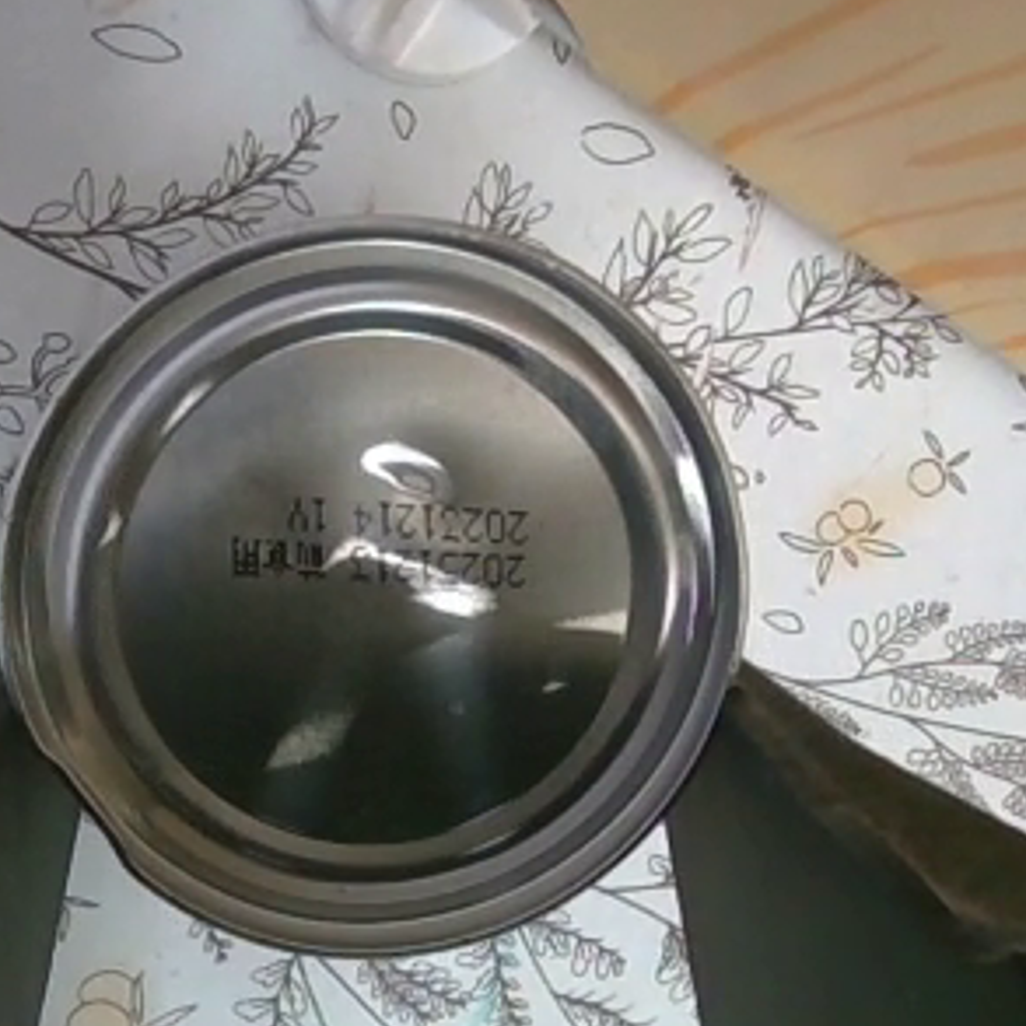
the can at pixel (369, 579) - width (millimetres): 63
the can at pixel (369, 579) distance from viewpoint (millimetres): 117
